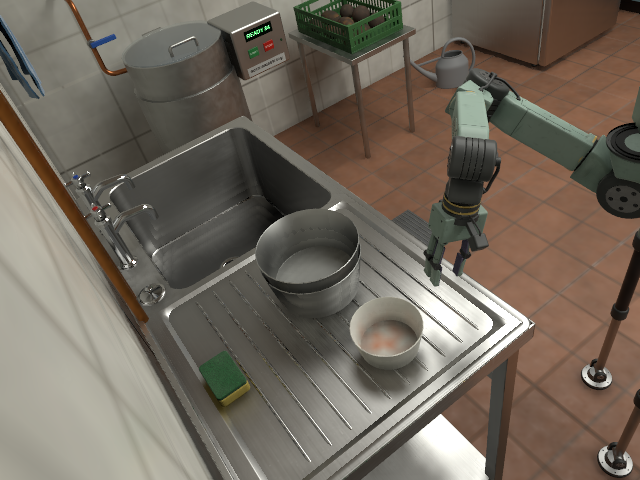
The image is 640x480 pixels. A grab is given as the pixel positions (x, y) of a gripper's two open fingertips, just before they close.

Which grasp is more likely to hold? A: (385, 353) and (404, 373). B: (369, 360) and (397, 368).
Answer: A

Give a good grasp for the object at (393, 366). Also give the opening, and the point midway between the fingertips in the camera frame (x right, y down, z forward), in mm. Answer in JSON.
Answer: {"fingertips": [[391, 376], [392, 351]], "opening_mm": 53, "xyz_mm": [132, 228, 964]}

